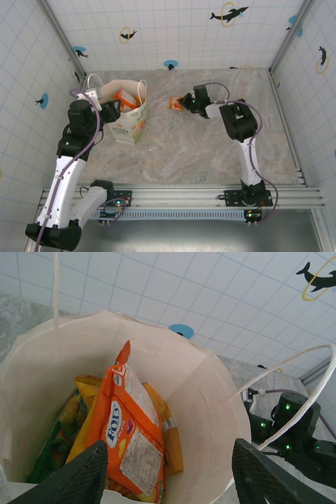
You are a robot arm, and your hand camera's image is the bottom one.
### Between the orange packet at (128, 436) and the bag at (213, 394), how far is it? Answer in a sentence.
The 3D distance between the bag at (213, 394) and the orange packet at (128, 436) comes to 109 mm.

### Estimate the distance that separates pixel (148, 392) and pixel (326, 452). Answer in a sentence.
The straight-line distance between pixel (148, 392) and pixel (326, 452) is 322 mm.

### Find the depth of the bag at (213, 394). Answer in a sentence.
The camera is separated from the bag at (213, 394) by 243 mm.

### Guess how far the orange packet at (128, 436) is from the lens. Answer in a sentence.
The range from the camera to the orange packet at (128, 436) is 200 mm.

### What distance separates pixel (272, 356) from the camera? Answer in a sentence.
The depth of pixel (272, 356) is 792 mm.

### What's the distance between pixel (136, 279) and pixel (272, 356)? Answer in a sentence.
distance from pixel (136, 279) to pixel (272, 356) is roughly 579 mm

